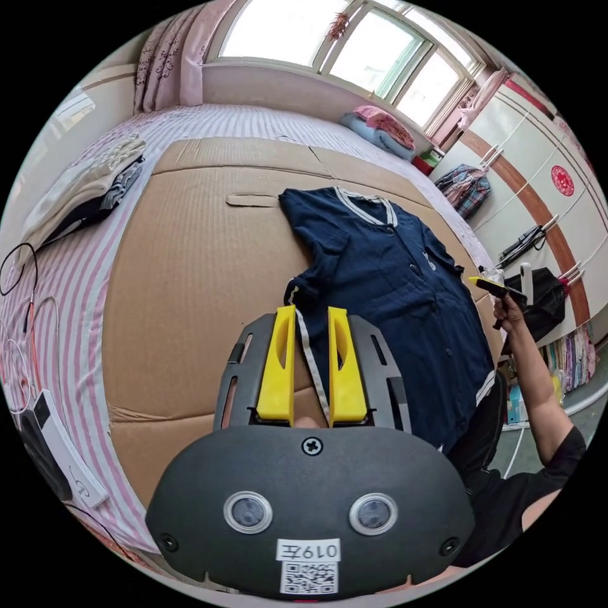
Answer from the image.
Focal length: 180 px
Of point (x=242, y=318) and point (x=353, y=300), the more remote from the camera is point (x=353, y=300).
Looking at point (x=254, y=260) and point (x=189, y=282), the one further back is point (x=254, y=260).
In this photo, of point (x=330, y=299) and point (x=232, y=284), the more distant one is point (x=330, y=299).
